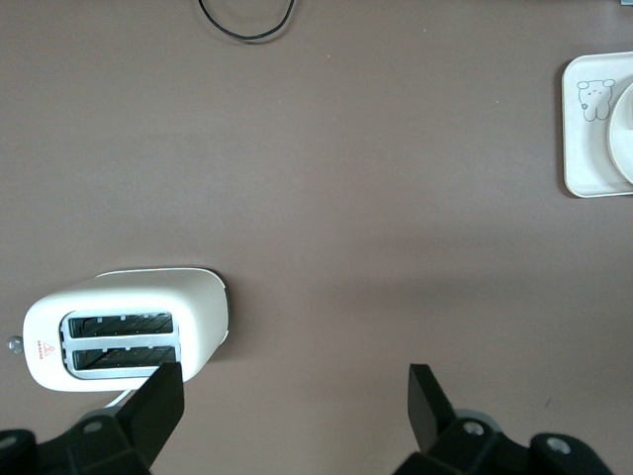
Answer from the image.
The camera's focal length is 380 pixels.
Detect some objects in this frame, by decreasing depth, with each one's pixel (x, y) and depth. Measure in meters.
1. white rectangular tray: [591, 85]; 0.604 m
2. white toaster: [111, 331]; 0.504 m

